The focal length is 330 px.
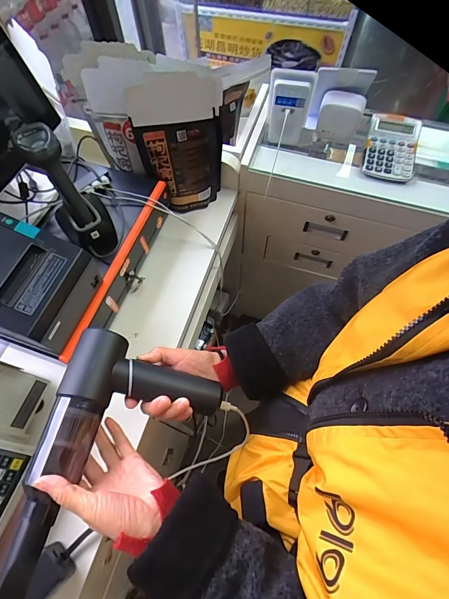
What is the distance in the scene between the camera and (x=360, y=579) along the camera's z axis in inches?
7.64

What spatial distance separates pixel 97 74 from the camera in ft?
1.813

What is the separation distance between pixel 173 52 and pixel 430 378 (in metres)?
2.383

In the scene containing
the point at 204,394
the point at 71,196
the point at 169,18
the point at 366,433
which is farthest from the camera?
the point at 169,18

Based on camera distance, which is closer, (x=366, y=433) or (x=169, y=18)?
(x=366, y=433)

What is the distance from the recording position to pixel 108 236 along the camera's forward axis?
59.3 cm

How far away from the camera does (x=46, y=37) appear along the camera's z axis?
93.6cm

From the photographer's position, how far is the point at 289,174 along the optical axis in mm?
686

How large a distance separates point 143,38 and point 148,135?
0.928 metres

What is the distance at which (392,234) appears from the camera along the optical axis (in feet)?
2.461

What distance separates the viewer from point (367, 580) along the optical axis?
0.191 meters

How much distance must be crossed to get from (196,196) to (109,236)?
228mm

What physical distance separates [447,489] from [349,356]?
139mm

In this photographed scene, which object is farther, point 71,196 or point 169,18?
point 169,18

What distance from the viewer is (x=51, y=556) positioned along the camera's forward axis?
45.9 centimetres

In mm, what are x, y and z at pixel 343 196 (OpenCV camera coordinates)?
(252, -219, 691)

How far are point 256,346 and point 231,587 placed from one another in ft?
0.819

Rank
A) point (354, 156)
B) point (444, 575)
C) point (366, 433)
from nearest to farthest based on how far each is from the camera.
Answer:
point (444, 575), point (366, 433), point (354, 156)

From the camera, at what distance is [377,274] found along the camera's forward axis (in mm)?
370

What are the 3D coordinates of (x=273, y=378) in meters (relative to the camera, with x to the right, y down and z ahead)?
(0.067, 0.108, 0.446)

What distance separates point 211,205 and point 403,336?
2.017 ft

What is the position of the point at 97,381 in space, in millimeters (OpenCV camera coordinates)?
(-144, 93, 371)

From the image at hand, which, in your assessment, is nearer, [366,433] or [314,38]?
[366,433]
